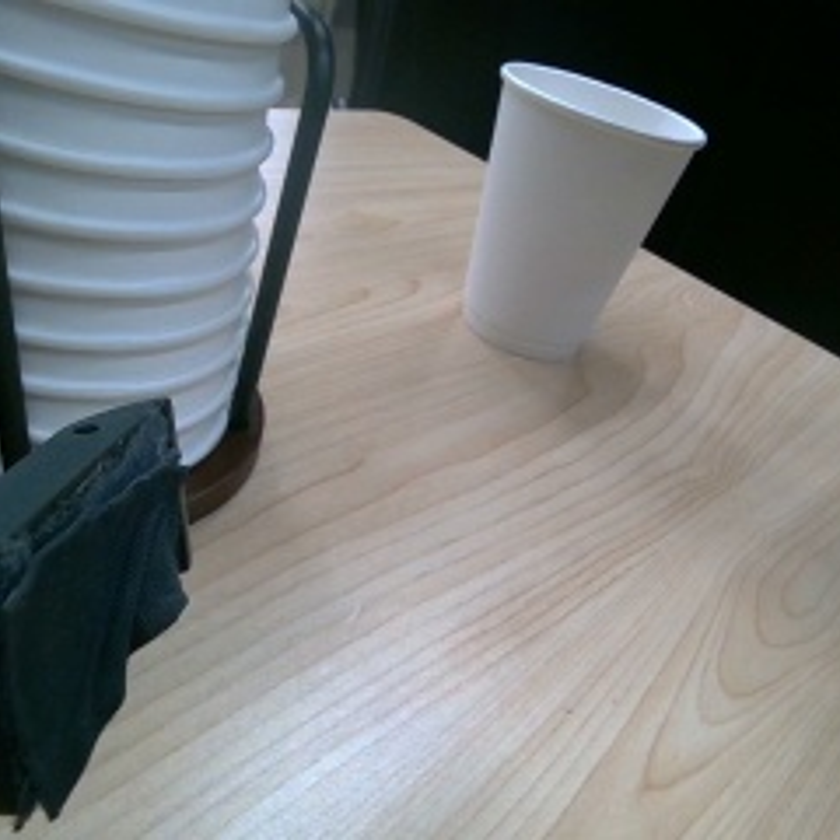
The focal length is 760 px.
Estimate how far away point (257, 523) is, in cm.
22.2
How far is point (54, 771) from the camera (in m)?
0.068
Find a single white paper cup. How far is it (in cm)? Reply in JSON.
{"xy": [575, 211], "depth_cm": 30.1}
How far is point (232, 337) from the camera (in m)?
0.208
